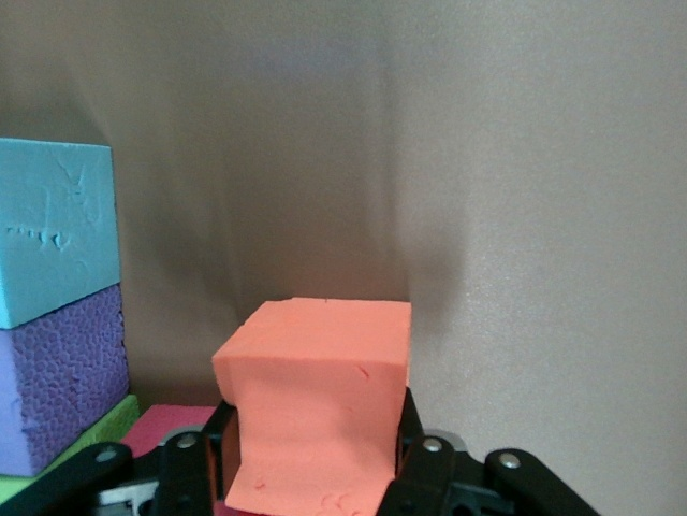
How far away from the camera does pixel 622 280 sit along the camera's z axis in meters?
0.16

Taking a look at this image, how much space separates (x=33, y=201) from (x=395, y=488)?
0.15 m

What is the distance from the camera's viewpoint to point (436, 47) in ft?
0.50

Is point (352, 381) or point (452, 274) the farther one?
point (452, 274)

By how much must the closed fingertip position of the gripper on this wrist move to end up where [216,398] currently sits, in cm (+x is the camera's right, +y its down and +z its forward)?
(-5.2, 0.3, 3.5)

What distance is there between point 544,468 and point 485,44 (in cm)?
13.9

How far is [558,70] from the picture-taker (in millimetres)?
149

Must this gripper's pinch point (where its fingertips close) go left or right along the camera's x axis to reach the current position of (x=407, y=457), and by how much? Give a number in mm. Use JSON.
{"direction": "right", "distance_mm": 26}

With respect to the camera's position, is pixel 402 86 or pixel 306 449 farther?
pixel 402 86

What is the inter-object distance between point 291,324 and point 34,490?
3.26 inches

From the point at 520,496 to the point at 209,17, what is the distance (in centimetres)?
18.7

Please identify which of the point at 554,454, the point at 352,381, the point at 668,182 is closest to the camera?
the point at 352,381

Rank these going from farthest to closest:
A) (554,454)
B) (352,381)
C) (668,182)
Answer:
(554,454)
(668,182)
(352,381)

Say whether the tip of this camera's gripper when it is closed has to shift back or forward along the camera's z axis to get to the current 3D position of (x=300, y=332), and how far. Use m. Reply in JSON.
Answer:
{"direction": "back", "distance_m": 0.018}

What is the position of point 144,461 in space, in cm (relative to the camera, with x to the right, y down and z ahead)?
(-5.6, 5.5, 11.4)

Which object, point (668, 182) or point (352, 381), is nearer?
point (352, 381)

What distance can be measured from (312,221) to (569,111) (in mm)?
106

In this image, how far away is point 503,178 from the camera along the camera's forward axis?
160 millimetres

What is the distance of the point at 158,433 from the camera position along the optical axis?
18.3 centimetres

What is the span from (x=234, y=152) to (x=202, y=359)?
0.10 m

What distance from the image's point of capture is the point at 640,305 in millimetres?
164

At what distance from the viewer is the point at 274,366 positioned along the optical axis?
0.13 m

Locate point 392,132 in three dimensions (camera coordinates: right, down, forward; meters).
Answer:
(0.018, -0.050, 0.161)

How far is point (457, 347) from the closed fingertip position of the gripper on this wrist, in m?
0.07

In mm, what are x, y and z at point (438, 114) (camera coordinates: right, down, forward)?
(35, -56, 158)

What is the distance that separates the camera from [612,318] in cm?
16.7

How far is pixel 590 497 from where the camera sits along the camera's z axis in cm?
18.7
